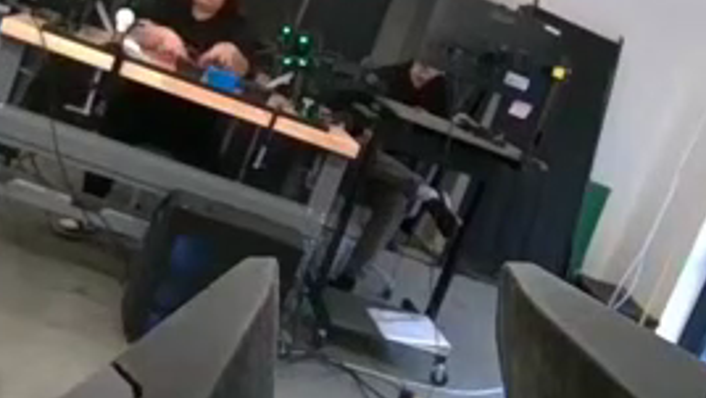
How far is the point at (38, 151) from the point at (214, 325) (feet)? About 9.3 ft
How far is the point at (314, 1) from the point at (491, 80) (feet)? About 4.2 ft
How far is the point at (222, 148) from the point at (135, 204) (feet)? About 1.3 ft
Can you tell how far the point at (222, 148) is from the camera (feet)? About 10.0 ft
distance camera the point at (38, 151)
(Unit: feet) About 8.9 ft
